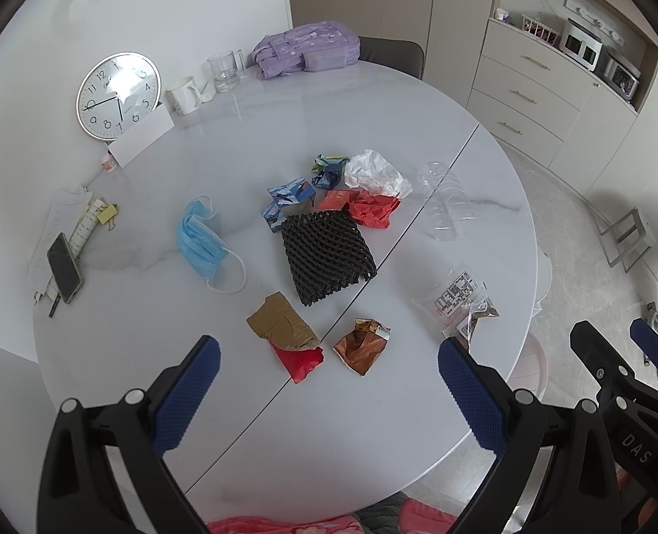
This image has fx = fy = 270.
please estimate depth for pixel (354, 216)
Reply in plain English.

It's 0.370 m away.

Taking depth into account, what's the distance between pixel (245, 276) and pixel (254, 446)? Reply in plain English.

Approximately 0.234 m.

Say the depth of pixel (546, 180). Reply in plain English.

I'd say 1.498 m.

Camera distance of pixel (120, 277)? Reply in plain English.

Depth: 0.385 m.

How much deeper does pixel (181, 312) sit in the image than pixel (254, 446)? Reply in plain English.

I'd say 0.084 m.

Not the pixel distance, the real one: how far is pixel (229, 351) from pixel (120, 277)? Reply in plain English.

That's roughly 0.272 m.

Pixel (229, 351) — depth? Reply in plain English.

The camera is 0.327 m from pixel (229, 351).

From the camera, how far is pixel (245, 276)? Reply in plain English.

It's about 0.376 m away.

